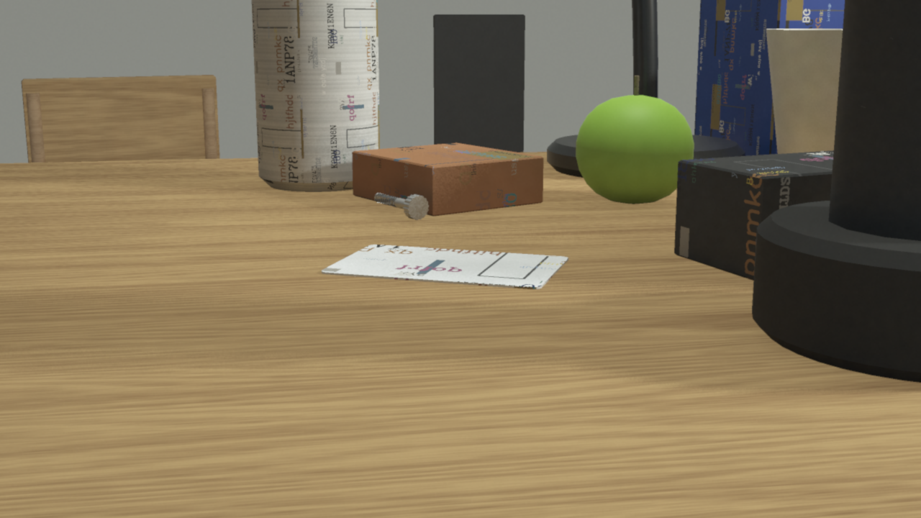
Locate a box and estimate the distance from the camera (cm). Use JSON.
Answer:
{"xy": [450, 176], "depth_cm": 53.2}

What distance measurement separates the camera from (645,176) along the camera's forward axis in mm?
539

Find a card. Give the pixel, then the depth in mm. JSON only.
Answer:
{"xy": [450, 266], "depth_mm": 420}

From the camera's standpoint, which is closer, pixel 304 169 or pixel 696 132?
pixel 304 169

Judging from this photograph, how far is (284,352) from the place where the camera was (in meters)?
0.31

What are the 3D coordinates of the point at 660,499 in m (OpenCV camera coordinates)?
(0.040, 0.048, 0.218)

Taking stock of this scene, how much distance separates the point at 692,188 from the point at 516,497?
0.24 meters

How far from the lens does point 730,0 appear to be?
727mm

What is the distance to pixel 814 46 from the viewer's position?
60.0 centimetres

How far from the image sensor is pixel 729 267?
411 millimetres

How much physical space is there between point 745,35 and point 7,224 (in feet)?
1.54

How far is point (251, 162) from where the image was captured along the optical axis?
731mm

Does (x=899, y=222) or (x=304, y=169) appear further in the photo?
(x=304, y=169)

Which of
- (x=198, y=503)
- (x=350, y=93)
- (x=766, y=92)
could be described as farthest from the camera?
(x=766, y=92)

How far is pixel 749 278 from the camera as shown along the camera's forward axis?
1.318 ft

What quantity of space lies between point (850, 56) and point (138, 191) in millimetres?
419

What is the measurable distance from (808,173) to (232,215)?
277 mm

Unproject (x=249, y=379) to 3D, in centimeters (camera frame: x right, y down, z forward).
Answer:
(-5.7, 3.2, 29.1)

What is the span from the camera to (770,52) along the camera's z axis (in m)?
0.63
